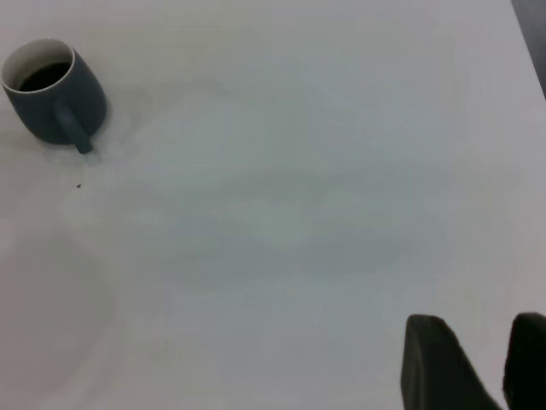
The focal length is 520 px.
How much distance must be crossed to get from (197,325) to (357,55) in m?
0.385

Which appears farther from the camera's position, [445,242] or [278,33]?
[278,33]

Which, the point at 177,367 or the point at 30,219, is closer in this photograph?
the point at 177,367

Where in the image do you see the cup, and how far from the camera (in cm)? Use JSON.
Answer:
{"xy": [54, 90], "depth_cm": 52.1}

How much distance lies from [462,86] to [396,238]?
223 mm

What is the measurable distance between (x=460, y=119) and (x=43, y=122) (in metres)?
0.459

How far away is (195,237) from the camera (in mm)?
531

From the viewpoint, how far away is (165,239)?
0.532 m

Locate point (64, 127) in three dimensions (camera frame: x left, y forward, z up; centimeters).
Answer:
(21.4, 54.8, 8.6)

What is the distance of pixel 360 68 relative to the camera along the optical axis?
639 millimetres

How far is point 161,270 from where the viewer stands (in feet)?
1.689

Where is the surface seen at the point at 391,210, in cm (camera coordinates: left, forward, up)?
(-12.7, 53.9, -0.1)

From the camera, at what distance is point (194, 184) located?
0.564m

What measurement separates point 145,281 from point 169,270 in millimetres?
25

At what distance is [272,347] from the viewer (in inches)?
18.62

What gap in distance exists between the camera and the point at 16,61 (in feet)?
1.781

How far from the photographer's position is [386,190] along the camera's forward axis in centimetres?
55.2

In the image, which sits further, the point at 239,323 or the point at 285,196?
the point at 285,196
